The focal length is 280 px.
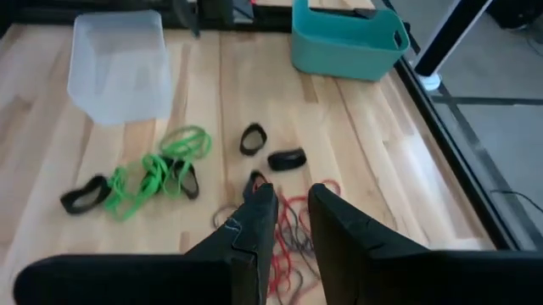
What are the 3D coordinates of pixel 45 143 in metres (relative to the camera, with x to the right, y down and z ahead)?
(-0.303, -0.010, 0.368)

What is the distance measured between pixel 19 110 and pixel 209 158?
0.286 meters

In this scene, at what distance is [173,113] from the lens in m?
0.423

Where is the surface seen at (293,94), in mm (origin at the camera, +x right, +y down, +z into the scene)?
(41, -98, 477)

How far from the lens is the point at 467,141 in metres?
1.585

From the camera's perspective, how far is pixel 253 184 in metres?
0.362

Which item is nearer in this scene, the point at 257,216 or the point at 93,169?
the point at 257,216

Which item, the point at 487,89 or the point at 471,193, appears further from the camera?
the point at 487,89

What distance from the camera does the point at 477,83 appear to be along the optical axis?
1912 millimetres

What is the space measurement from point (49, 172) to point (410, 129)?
53.2 cm

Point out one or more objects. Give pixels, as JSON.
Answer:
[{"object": "clear basket", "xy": [120, 63]}]

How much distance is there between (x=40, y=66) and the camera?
0.446m

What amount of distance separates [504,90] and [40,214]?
8.288 ft

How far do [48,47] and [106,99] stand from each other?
224mm

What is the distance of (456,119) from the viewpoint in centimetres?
168.1

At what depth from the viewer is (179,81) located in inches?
18.23

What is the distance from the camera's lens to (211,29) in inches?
21.79

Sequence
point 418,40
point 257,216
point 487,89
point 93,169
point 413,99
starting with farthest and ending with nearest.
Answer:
1. point 418,40
2. point 487,89
3. point 413,99
4. point 93,169
5. point 257,216
